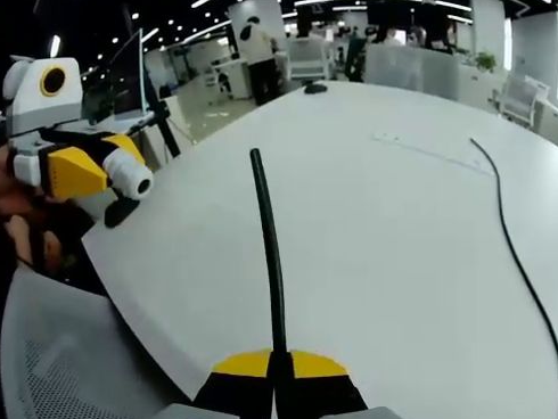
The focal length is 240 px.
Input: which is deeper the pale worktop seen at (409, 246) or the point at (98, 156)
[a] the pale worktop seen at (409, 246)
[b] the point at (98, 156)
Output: a
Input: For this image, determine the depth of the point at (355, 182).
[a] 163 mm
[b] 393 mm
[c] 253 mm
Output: b
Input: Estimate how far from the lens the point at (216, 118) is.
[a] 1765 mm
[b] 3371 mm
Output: b
